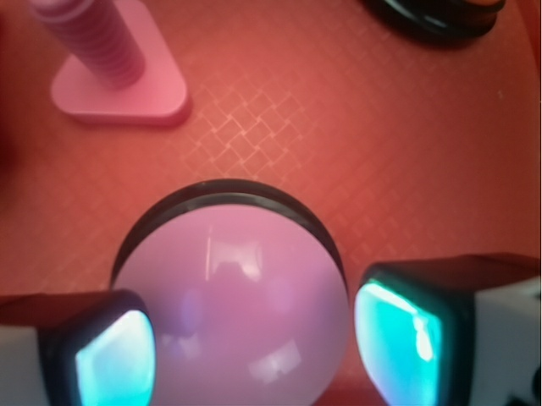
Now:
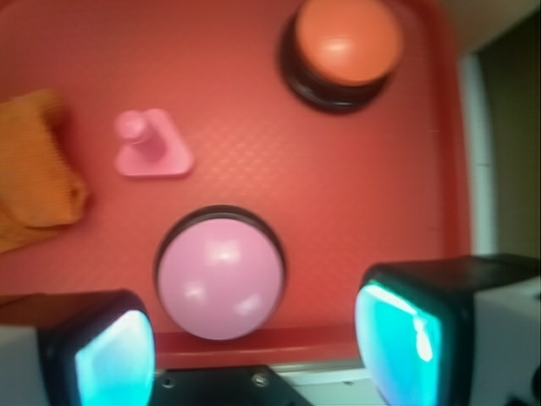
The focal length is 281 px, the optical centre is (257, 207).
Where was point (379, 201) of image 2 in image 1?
[483, 194]
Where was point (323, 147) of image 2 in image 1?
[410, 97]
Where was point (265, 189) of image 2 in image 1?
[312, 157]
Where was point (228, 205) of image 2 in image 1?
[249, 181]
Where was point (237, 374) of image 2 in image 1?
out of view
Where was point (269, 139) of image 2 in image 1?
[325, 73]
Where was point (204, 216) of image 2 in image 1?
[206, 199]
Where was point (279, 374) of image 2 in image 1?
out of view
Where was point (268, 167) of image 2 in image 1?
[320, 122]
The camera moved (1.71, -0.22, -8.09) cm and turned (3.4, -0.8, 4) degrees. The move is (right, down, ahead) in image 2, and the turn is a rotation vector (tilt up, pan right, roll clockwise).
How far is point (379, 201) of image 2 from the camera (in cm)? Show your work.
In image 1: (483, 194)
Lens distortion: too large to triangulate
Estimated depth: about 20.3 cm
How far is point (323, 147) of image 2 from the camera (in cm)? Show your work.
In image 1: (410, 97)
Lens distortion: too large to triangulate
Estimated depth: about 20.0 cm
